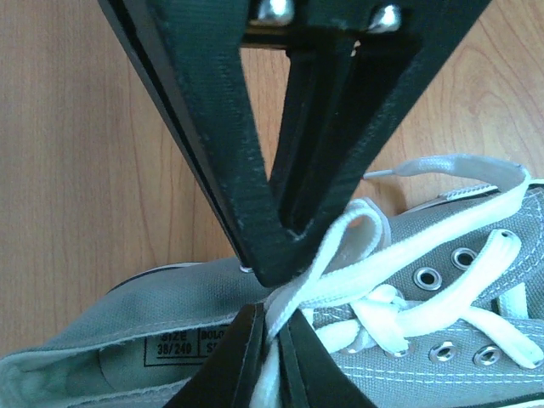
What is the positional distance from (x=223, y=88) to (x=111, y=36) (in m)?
0.20

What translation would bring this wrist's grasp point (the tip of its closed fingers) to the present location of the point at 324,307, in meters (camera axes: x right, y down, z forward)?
(0.016, -0.004, 0.005)

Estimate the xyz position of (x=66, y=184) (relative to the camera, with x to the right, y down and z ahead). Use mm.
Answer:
(-117, -12, 190)

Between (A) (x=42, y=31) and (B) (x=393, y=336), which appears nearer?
(B) (x=393, y=336)

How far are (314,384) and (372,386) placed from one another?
69 millimetres

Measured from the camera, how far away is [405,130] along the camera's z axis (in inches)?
7.04

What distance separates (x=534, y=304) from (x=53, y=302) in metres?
0.22

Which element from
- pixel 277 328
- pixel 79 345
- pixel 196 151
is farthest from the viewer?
pixel 79 345

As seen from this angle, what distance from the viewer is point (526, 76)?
0.18 metres

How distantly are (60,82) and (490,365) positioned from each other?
262 millimetres

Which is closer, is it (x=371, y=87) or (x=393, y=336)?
(x=371, y=87)

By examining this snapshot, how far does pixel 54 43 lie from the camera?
0.21 meters

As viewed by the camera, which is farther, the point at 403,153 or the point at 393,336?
the point at 403,153

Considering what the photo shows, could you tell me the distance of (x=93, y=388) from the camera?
13.3 cm

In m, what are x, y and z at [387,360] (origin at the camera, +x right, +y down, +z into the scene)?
(0.040, 0.052, 0.111)

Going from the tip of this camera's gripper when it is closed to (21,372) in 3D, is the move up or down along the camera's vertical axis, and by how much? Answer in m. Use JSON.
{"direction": "down", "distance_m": 0.018}

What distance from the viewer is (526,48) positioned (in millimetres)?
182

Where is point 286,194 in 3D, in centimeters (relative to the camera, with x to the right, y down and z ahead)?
(0.5, -0.3, 9.0)

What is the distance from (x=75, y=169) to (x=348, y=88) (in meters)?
0.17

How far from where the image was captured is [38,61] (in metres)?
0.21

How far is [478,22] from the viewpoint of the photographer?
0.19 m

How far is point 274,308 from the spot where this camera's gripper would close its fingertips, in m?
0.009

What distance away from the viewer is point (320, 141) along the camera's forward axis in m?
0.08

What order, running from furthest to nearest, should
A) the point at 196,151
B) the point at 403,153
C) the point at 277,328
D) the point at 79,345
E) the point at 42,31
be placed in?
the point at 42,31 > the point at 403,153 > the point at 79,345 > the point at 277,328 > the point at 196,151

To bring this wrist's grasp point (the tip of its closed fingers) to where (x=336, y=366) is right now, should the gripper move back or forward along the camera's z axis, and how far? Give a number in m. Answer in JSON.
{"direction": "back", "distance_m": 0.033}

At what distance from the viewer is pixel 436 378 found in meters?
0.11
